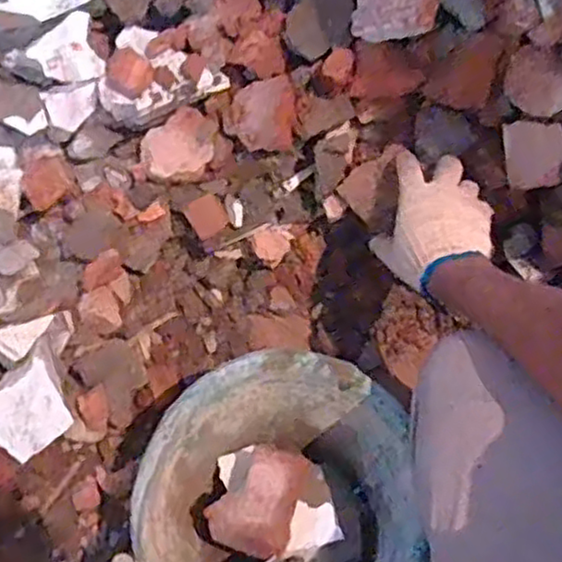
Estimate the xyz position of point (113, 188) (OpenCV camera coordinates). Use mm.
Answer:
(-188, -105, 782)

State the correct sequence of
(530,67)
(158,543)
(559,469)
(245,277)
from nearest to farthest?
(559,469) → (158,543) → (530,67) → (245,277)

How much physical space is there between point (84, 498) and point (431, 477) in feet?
1.340

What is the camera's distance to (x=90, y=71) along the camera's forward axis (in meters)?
0.761

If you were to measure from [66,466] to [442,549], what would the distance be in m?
0.436

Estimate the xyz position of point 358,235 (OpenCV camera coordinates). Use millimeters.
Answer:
(96, -58, 874)

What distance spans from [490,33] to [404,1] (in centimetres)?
10.5

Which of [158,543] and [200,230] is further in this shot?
[200,230]

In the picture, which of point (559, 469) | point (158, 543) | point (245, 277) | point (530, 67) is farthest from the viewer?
point (245, 277)

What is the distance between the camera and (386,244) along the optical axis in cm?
73.9

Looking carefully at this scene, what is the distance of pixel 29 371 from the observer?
0.724 m

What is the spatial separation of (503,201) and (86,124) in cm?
48.1

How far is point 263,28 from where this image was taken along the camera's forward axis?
2.441 feet

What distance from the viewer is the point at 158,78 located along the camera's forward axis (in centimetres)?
77.0

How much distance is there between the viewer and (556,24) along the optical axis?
733 mm

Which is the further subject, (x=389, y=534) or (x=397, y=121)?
(x=397, y=121)

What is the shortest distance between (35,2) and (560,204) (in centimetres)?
61.5

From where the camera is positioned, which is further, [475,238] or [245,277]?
[245,277]

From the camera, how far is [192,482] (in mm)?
738

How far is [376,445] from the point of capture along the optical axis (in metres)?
0.709

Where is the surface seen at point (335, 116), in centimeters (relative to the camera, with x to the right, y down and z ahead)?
(6.2, -18.5, 77.9)

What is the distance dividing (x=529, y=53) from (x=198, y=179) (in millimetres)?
385

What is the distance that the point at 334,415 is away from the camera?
29.03 inches
